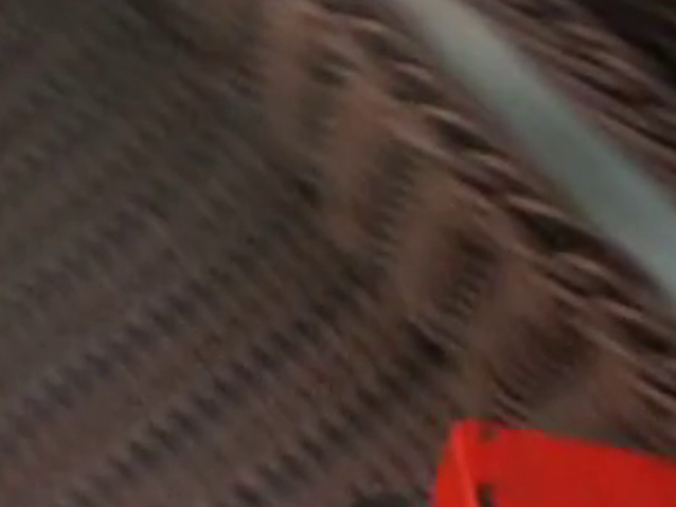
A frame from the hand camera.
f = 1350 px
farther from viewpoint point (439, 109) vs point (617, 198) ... point (617, 198)
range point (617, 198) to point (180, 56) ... 10.8 cm
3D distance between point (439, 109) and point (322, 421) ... 7.9 cm
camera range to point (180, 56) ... 31.7 cm
